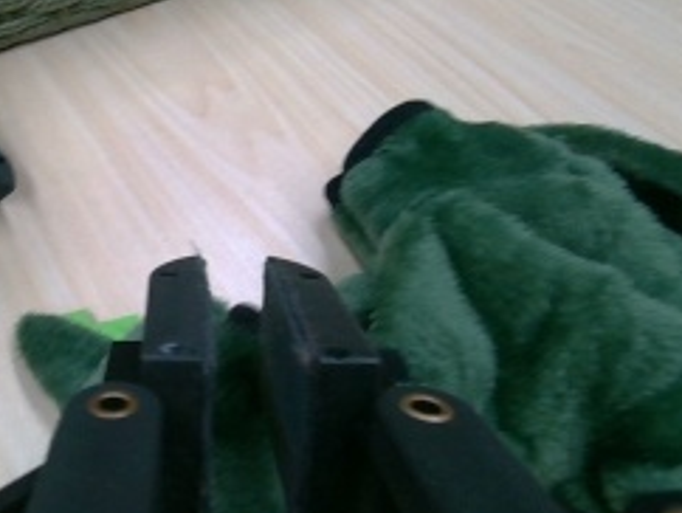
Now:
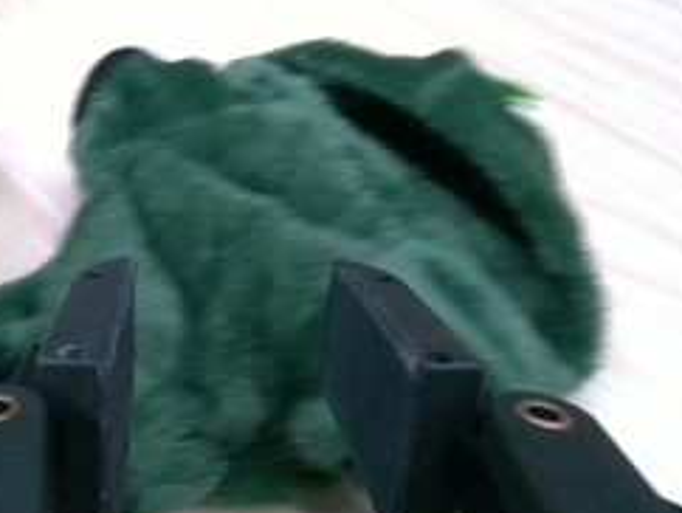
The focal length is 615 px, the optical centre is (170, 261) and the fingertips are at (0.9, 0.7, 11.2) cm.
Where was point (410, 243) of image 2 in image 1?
out of view
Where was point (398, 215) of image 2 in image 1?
out of view
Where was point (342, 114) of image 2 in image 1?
[641, 200]
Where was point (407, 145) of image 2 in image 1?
out of view
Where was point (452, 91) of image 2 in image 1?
out of view
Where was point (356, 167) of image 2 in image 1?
[675, 253]
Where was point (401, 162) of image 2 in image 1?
out of view
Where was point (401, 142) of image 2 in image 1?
out of view
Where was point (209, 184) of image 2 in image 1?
[539, 242]
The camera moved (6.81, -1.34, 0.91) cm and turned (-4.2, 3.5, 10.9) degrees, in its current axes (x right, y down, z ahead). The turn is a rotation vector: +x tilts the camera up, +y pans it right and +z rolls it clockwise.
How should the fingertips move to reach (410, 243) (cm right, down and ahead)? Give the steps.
Match in image 1: out of view, so can't triangulate
Depth ≈ 14.7 cm
Right of the camera = (x - centre x) × depth / focal length = (410 - 170) × 14.7 / 615 = 5.7 cm
Down from the camera = (y - centre y) × depth / focal length = (243 - 261) × 14.7 / 615 = -0.4 cm
Offset = (right, down, depth) - fingertips = (5.7, -0.4, 14.7) - (0.9, 0.7, 11.2) = (4.8, -1.1, 3.5) cm
Between the fingers? no
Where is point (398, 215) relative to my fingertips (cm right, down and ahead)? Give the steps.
Match in image 1: out of view, so can't triangulate
Depth ≈ 15.5 cm
Right of the camera = (x - centre x) × depth / focal length = (398 - 170) × 15.5 / 615 = 5.7 cm
Down from the camera = (y - centre y) × depth / focal length = (215 - 261) × 15.5 / 615 = -1.2 cm
Offset = (right, down, depth) - fingertips = (5.7, -1.2, 15.5) - (0.9, 0.7, 11.2) = (4.8, -1.9, 4.3) cm
Between the fingers? no
